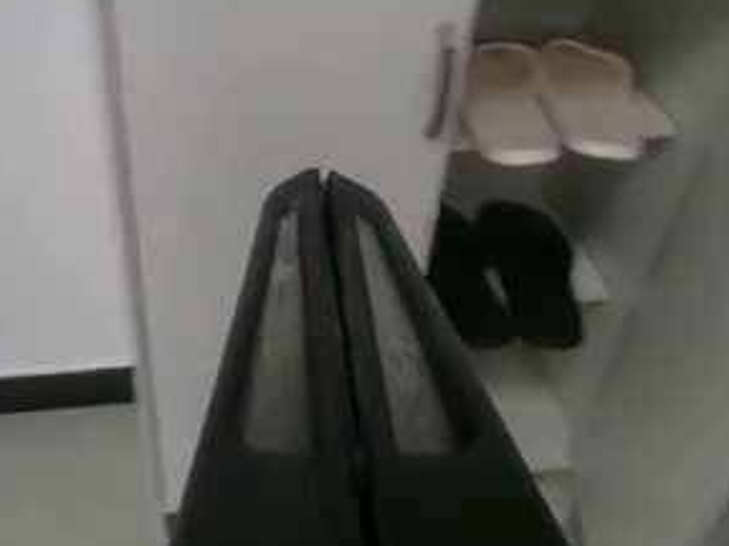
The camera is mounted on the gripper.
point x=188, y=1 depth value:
19.3 in
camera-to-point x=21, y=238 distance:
36.4 in
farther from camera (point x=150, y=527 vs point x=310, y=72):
point x=150, y=527
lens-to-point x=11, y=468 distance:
41.3 in
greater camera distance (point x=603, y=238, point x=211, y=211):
point x=603, y=238
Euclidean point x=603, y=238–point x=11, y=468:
30.8 in
